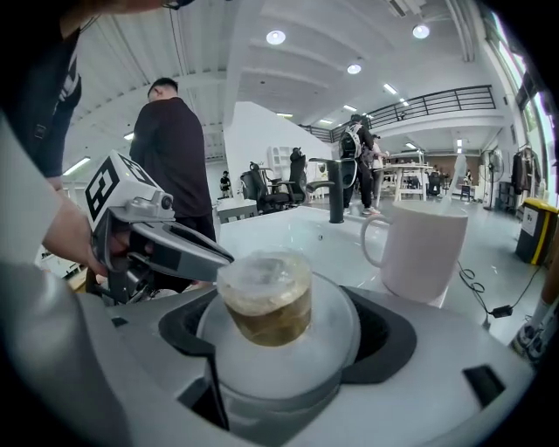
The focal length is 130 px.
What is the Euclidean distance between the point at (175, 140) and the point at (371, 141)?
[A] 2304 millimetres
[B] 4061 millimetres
A
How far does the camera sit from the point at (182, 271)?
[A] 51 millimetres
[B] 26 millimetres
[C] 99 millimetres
C
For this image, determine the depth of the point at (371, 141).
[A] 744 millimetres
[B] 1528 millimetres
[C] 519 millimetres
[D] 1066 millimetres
B
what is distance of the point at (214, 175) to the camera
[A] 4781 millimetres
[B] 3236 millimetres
A
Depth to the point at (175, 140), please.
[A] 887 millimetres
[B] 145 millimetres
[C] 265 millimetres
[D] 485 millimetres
D
